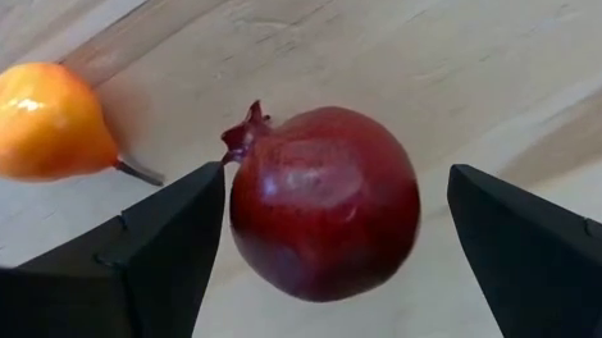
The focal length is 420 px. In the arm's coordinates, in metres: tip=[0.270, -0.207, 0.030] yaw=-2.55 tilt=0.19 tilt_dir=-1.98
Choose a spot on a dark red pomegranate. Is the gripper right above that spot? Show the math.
Dark red pomegranate: pixel (324, 201)
Where the gripper would land: (335, 183)
Gap right in the picture ≈ -0.007 m
Gap up in the picture ≈ 0.004 m
Picture right, in the arm's axes = (cos(yaw), sin(yaw)) = (cos(-2.55), sin(-2.55)) = (-0.830, -0.558)
Picture up, in the arm's axes = (-sin(yaw), cos(yaw)) = (0.558, -0.830)
Move = gap right × picture right + gap up × picture up = -0.007 × (-0.830, -0.558) + 0.004 × (0.558, -0.830) = (0.008, 0.001) m
New position = tip + move = (0.270, -0.207) + (0.008, 0.001) = (0.278, -0.206) m
Length of the move = √(0.008² + 0.001²) = 0.008 m
Lined up (within 0.02 m)? 0.008 < 0.02, so yes
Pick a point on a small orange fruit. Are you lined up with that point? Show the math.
Small orange fruit: pixel (36, 138)
Where the gripper would land: (335, 183)
Gap right in the picture ≈ -0.073 m
Gap up in the picture ≈ 0.014 m
Picture right, in the arm's axes = (cos(yaw), sin(yaw)) = (cos(-2.55), sin(-2.55)) = (-0.830, -0.558)
Picture up, in the arm's axes = (-sin(yaw), cos(yaw)) = (0.558, -0.830)
Move = gap right × picture right + gap up × picture up = -0.073 × (-0.830, -0.558) + 0.014 × (0.558, -0.830) = (0.068, 0.029) m
New position = tip + move = (0.270, -0.207) + (0.068, 0.029) = (0.338, -0.178) m
Length of the move = √(0.068² + 0.029²) = 0.074 m
Lined up (within 0.02 m)? 0.074 ≥ 0.02, so no
